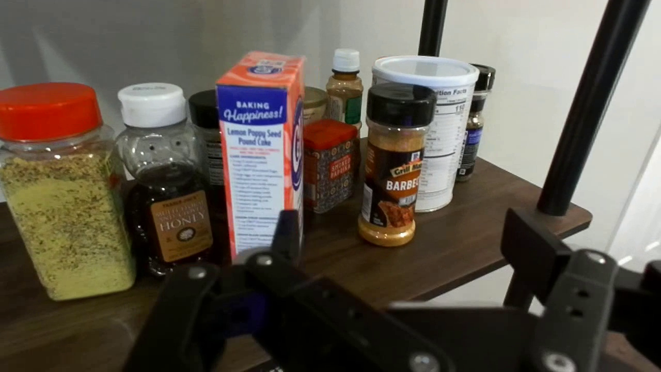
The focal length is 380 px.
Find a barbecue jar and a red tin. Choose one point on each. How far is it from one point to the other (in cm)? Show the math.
Barbecue jar: at (394, 170), depth ≈ 31.0 cm
Red tin: at (331, 165), depth ≈ 37.1 cm
Gap in the image plane ≈ 5.3 cm
Depth gap = 37.1 - 31.0 = 6.1 cm
Distance = sqrt(gap in the image plane^2 + depth gap^2) = sqrt(5.3^2 + 6.1^2) = 8.1 cm
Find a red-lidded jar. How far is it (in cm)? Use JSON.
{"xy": [62, 197], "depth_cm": 23.2}
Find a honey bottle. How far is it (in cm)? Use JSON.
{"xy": [172, 206], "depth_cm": 26.2}
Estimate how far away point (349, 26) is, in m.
0.608
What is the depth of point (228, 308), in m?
0.113
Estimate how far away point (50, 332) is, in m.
0.248
